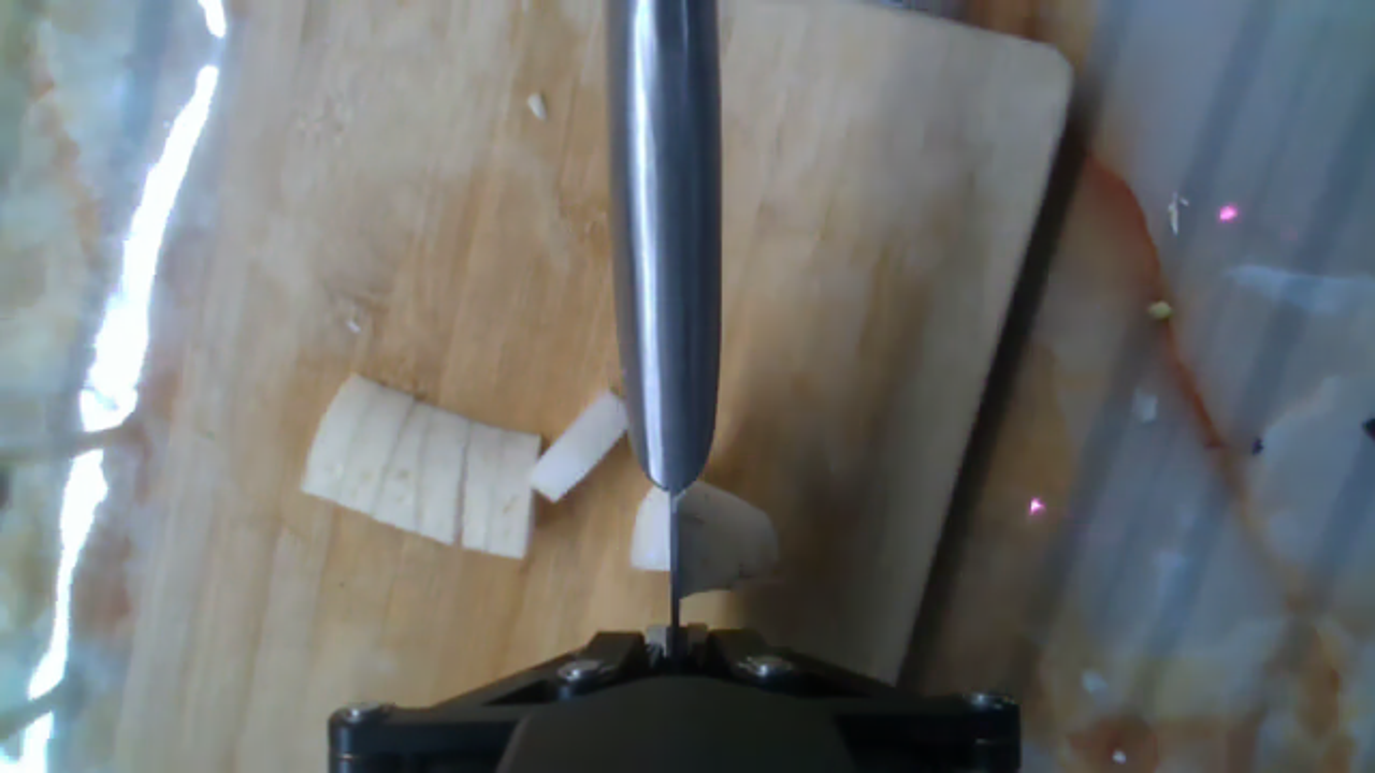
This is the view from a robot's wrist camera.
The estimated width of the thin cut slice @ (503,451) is 0.02 m.
